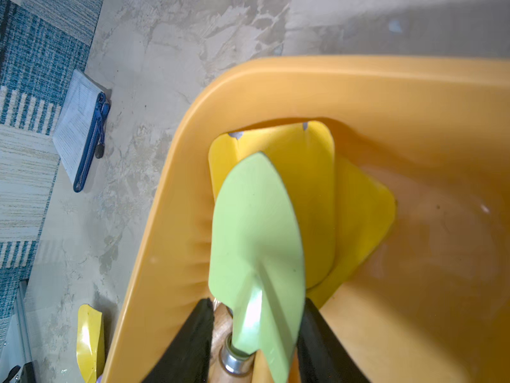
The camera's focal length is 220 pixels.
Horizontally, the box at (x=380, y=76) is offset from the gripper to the right.
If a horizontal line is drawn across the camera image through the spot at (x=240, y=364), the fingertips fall above it.
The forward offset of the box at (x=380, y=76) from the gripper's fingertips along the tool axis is 8 millimetres.
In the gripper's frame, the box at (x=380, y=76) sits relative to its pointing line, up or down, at 87 millimetres up.
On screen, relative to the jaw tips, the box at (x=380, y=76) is higher.
